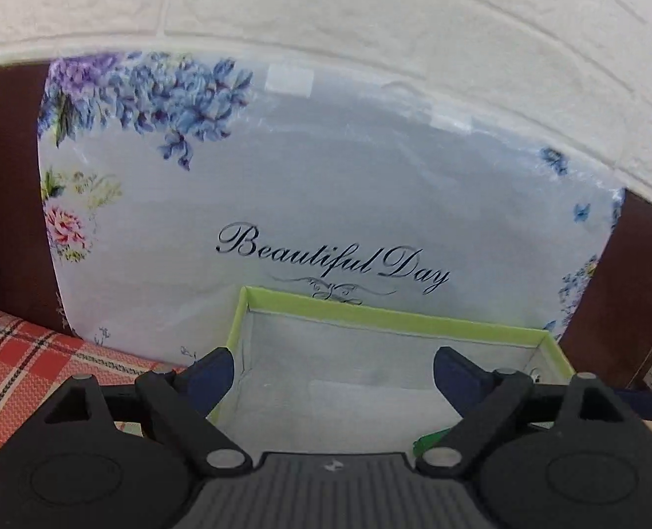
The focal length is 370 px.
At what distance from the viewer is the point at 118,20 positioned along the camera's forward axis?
0.625 ft

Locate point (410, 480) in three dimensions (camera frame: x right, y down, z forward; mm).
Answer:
(14, 37, 54)

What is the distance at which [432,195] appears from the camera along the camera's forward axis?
9.37 inches

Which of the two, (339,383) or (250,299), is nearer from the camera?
(250,299)

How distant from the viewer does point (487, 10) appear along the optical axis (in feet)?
0.639

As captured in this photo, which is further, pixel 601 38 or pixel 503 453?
pixel 601 38

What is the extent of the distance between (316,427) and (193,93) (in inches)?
10.28

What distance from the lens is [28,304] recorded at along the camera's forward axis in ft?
0.912

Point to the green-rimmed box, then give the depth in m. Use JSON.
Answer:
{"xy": [387, 318], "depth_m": 0.279}

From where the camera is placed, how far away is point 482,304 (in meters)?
0.282

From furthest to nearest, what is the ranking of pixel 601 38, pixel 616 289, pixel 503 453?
pixel 616 289 → pixel 601 38 → pixel 503 453

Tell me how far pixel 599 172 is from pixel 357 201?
21.0cm

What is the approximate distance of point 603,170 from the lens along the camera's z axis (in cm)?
24.5

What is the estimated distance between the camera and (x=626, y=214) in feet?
0.809

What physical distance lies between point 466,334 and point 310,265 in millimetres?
143

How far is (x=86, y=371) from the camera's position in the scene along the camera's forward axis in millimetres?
260

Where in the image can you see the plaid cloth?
(2, 373)

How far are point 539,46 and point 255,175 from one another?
23.2 cm

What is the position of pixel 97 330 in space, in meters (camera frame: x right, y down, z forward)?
(-0.215, 0.063, 0.294)
